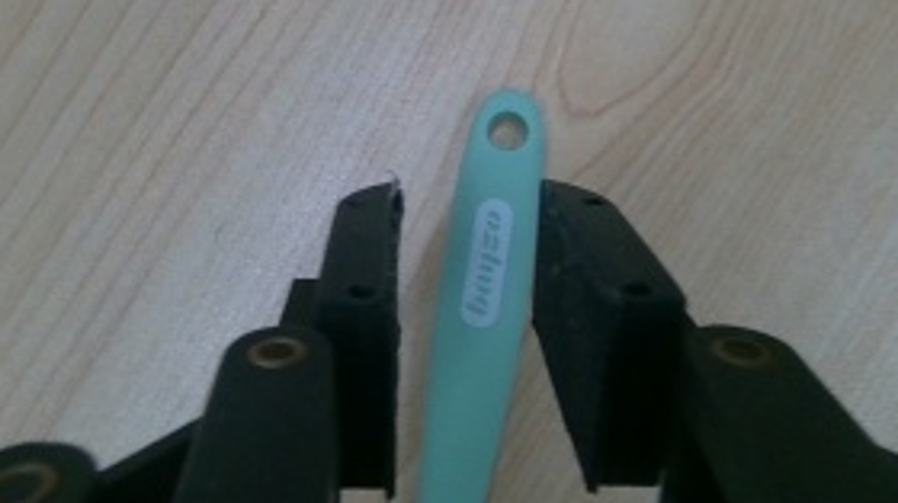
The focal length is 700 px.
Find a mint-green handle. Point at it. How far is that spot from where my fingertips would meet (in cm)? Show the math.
Where the fingertips would meet: pixel (457, 248), depth ≈ 11.4 cm
Mint-green handle: pixel (495, 216), depth ≈ 13.2 cm
Forward = object depth − fingertip depth = 13.2 − 11.4 = 1.8 cm
Right of the fingertips ≈ 0.9 cm
Down from the fingertips ≈ -0.5 cm
Distance = √(forward² + right² + down²) = √(1.8² + 0.9² + (-0.5)²) = 2.1 cm
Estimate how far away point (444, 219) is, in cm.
14.4
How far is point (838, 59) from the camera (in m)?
0.14
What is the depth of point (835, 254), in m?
0.14
